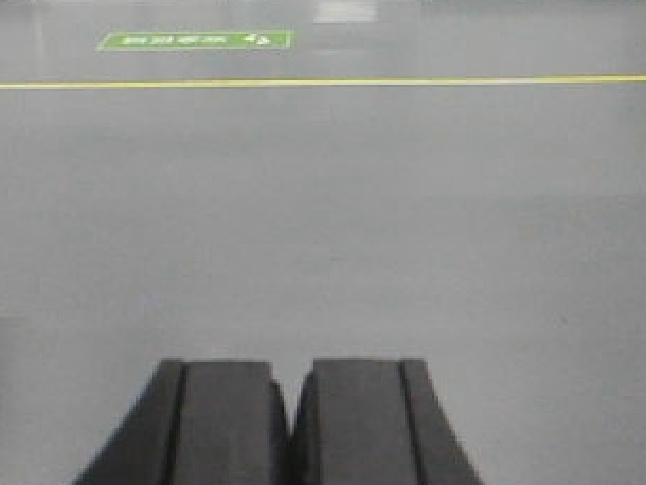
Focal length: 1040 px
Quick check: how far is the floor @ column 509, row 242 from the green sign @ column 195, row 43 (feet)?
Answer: approx. 6.7 feet
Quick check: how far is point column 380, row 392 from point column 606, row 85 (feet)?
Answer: approx. 11.0 feet
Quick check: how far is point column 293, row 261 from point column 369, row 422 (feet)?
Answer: approx. 7.0 feet
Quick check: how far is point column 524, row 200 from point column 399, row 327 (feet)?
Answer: approx. 2.2 feet
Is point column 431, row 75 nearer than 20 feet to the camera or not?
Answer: yes
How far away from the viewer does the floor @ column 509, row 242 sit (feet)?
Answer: approx. 7.5 feet
